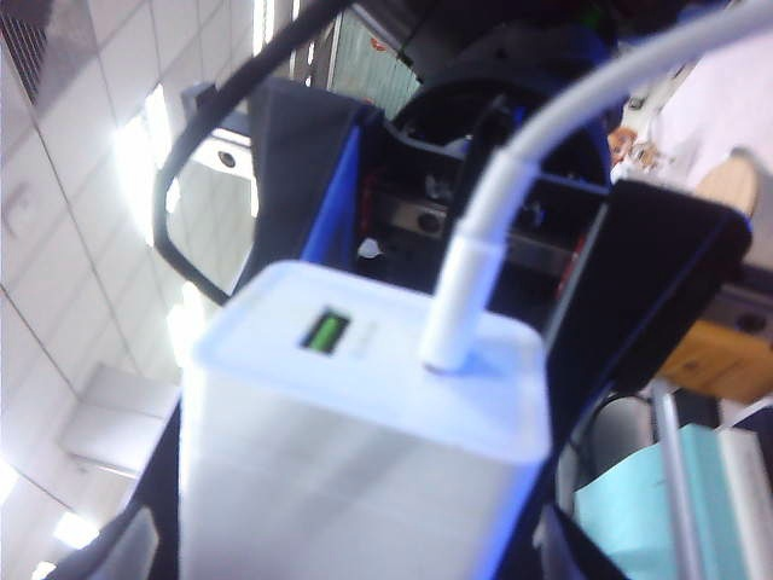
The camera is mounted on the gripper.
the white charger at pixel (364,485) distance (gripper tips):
3.4 centimeters.
